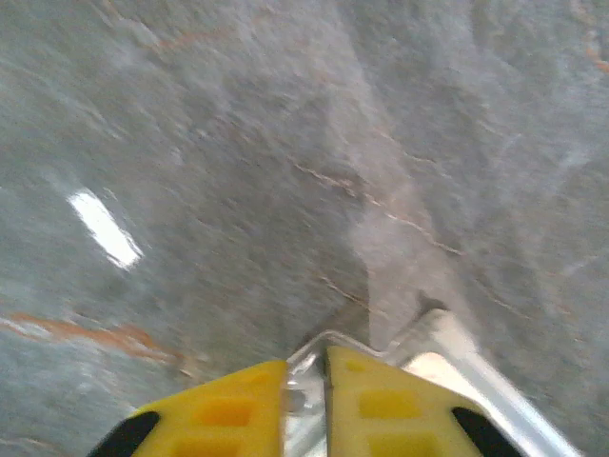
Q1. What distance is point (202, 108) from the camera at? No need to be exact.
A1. 8cm

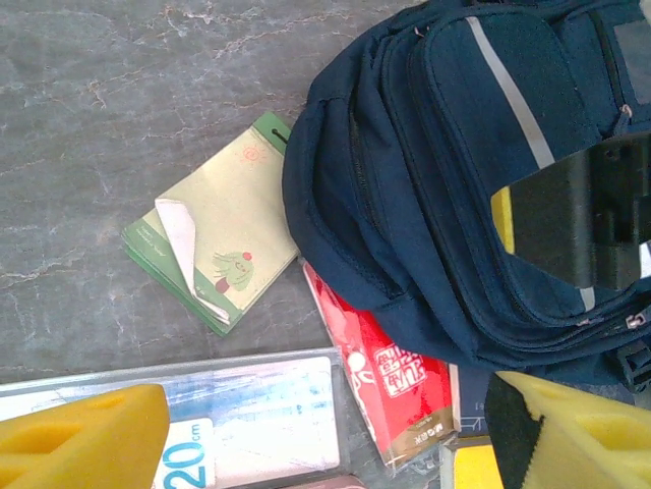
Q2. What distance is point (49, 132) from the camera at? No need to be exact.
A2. 28cm

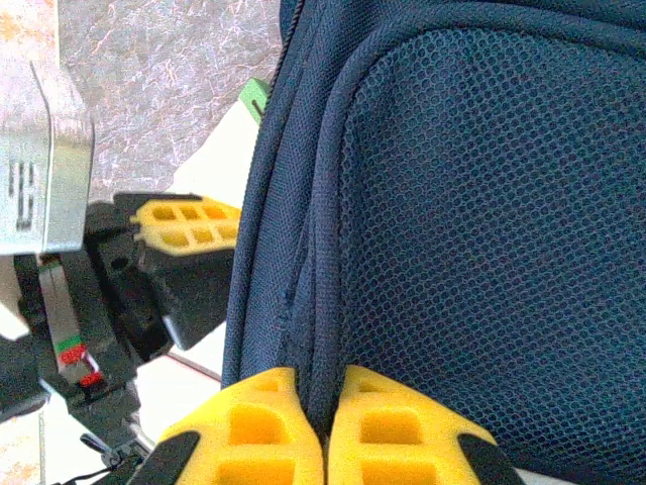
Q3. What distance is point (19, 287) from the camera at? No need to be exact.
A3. 14cm

